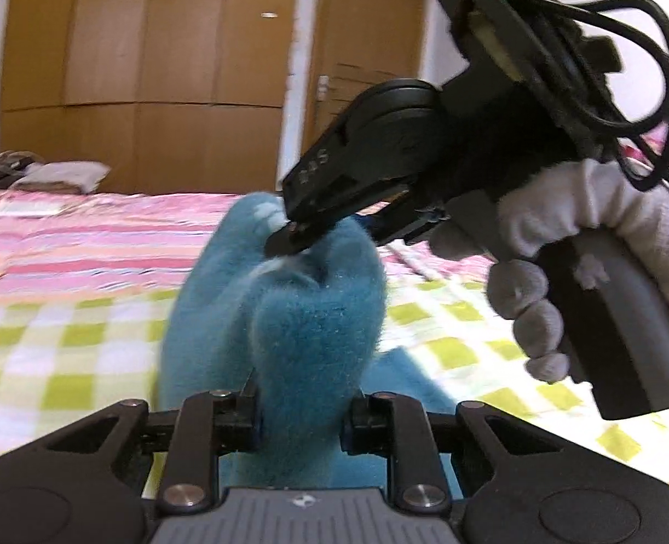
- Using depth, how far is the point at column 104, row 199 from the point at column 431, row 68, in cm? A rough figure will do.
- Best guess: 282cm.
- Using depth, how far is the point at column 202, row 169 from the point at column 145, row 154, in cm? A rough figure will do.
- Best guess: 34cm.
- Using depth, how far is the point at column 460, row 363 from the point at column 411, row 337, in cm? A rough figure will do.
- Best guess: 8cm.
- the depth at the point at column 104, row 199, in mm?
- Approximately 1036mm.
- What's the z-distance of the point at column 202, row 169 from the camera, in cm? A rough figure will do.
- The point at column 202, row 169 sits about 214cm away.
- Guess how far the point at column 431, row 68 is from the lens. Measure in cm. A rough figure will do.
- The depth is 297cm.
